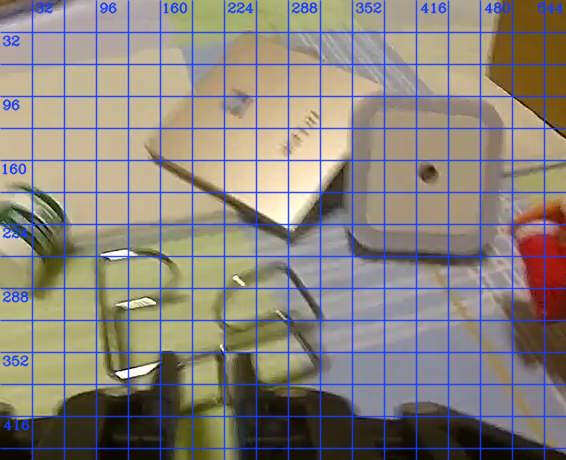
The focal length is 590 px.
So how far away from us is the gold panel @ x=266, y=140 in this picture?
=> 26.5cm from the camera.
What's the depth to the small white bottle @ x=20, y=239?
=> About 20.5cm.
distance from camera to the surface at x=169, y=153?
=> 27.0cm from the camera.
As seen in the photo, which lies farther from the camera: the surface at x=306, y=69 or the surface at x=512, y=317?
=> It's the surface at x=306, y=69.
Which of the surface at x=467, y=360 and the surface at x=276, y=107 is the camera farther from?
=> It would be the surface at x=276, y=107.
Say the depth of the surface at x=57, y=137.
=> I'd estimate 29.2cm.
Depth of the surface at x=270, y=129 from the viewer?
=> 26.7cm, roughly.
